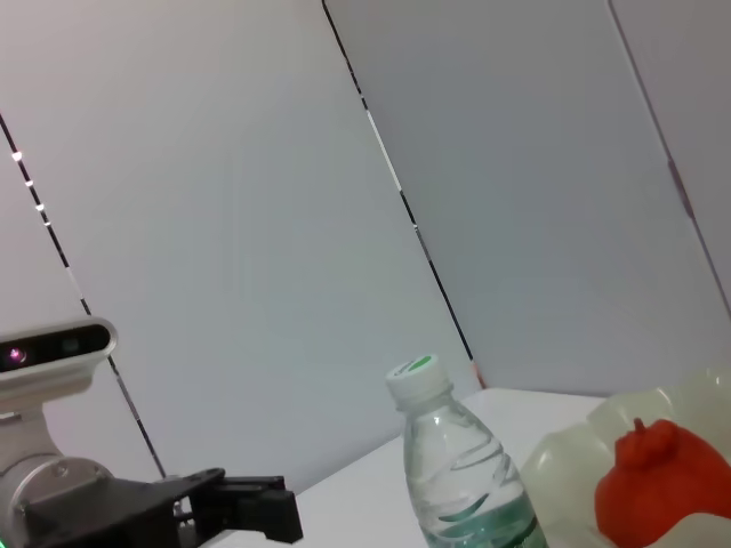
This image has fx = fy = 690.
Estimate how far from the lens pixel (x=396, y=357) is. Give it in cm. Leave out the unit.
89.5
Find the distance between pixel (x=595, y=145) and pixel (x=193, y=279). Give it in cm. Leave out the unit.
47.2
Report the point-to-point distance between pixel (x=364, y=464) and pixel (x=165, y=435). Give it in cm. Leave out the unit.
23.5
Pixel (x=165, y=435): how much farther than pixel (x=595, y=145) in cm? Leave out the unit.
19.8
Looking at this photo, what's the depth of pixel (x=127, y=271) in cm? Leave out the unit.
79.3
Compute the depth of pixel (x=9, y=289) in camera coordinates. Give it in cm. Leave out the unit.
75.2
